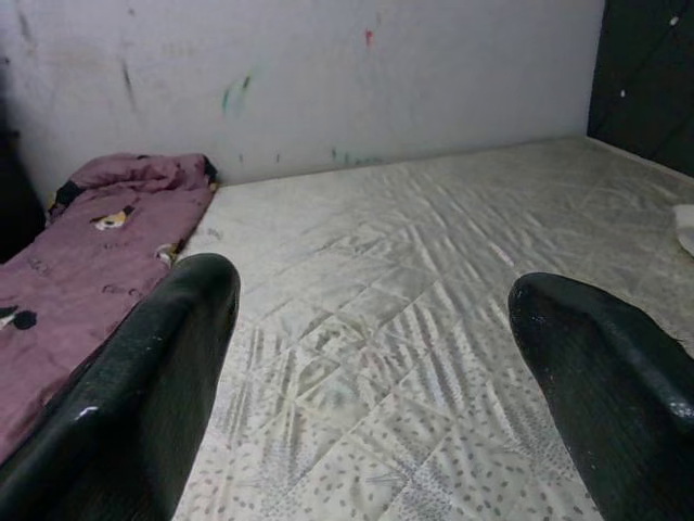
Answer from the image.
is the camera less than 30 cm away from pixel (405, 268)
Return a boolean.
false
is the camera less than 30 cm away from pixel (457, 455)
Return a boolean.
false
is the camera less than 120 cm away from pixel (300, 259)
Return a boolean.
true
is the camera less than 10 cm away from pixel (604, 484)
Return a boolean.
true
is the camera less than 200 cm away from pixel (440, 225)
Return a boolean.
true
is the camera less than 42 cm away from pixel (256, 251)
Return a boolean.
false
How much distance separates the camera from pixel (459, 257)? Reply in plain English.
85.3 cm from the camera.
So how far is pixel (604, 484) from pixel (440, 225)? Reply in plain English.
Around 92.9 cm, point to point.
